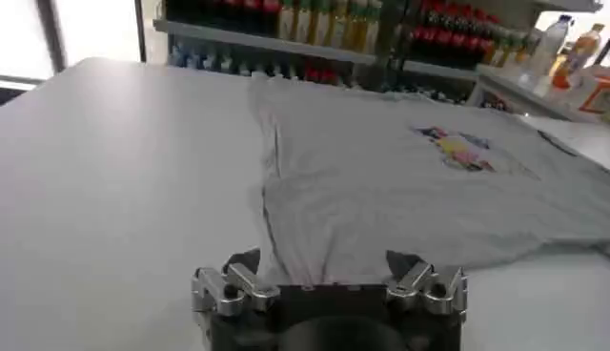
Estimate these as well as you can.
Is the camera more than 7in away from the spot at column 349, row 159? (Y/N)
Y

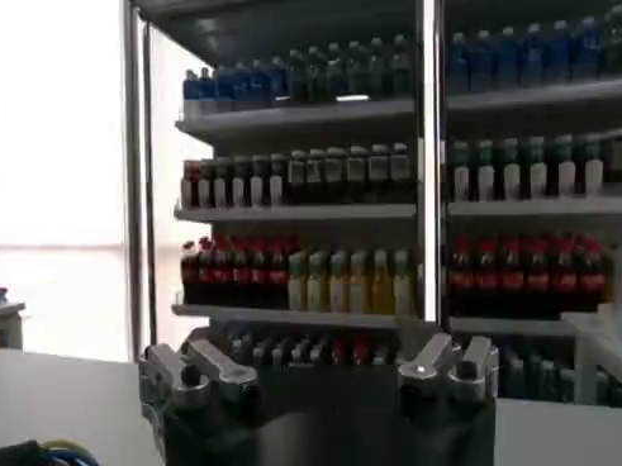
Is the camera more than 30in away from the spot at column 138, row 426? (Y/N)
N

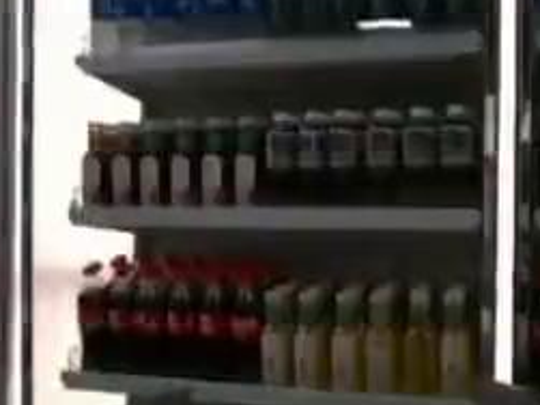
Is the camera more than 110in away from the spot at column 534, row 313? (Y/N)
N

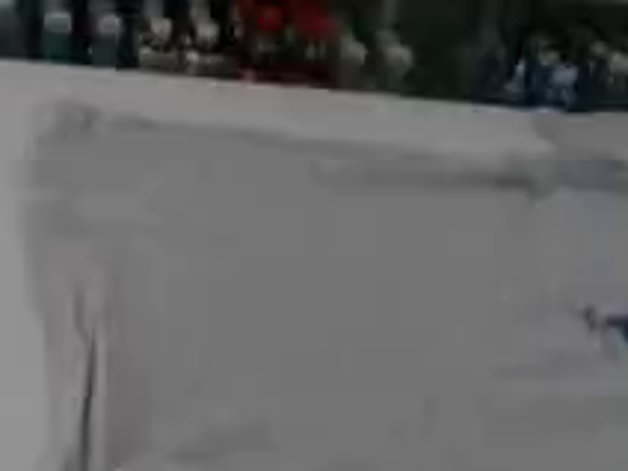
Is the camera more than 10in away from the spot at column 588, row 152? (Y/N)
Y

